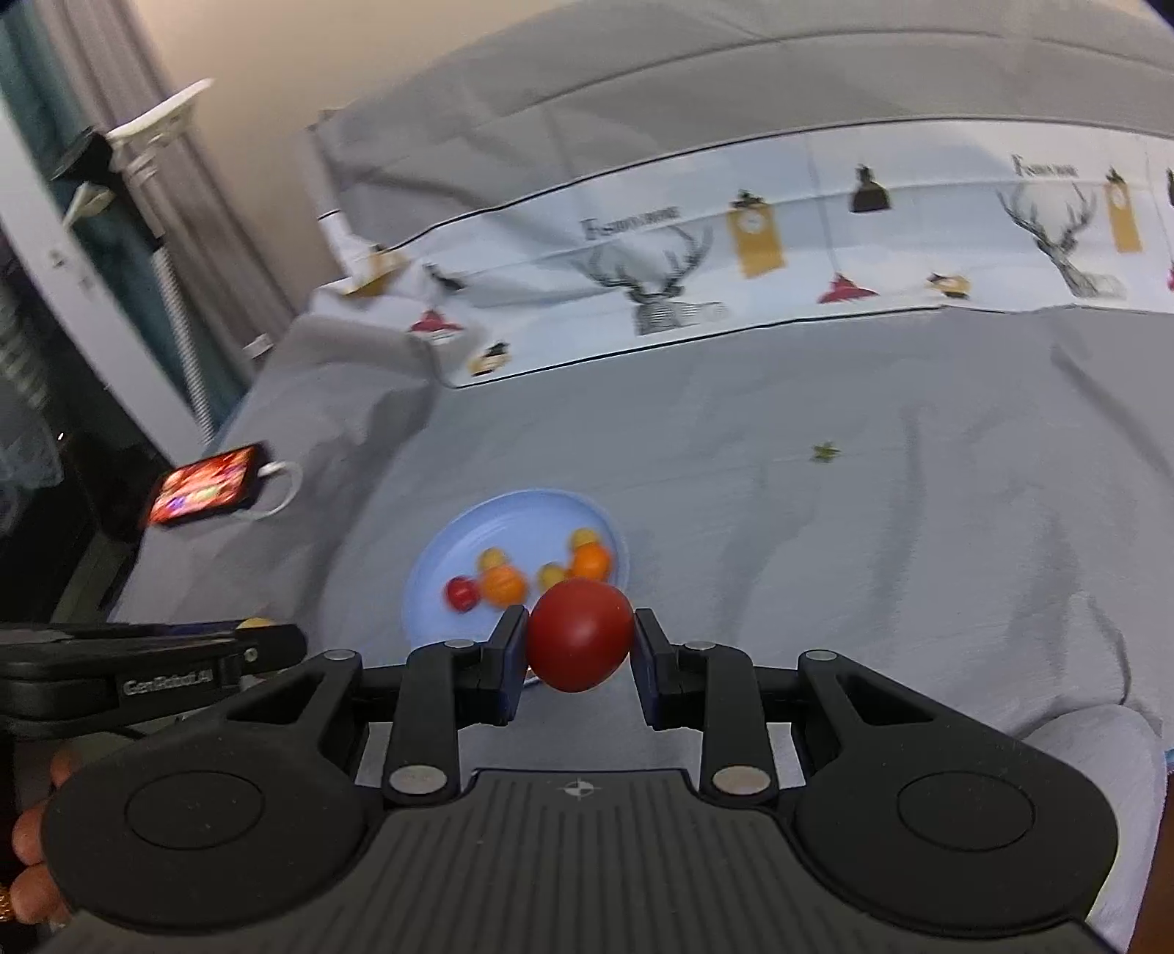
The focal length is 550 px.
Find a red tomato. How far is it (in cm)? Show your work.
Position in the image: (580, 627)
Endpoints: (565, 691), (593, 580)
Span in the image = √((593 - 565)² + (691 - 580)²) = 114 px
True span ≈ 2.9 cm
Distance = focal length · true span / span in the image = 550 · 2.9 / 114 = 14.0 cm
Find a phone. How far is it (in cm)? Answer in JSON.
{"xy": [226, 481], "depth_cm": 43.9}
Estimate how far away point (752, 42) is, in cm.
47.8
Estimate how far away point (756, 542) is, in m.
0.428
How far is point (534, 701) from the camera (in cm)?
39.6
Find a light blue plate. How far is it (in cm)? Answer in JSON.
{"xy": [532, 525], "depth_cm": 50.8}
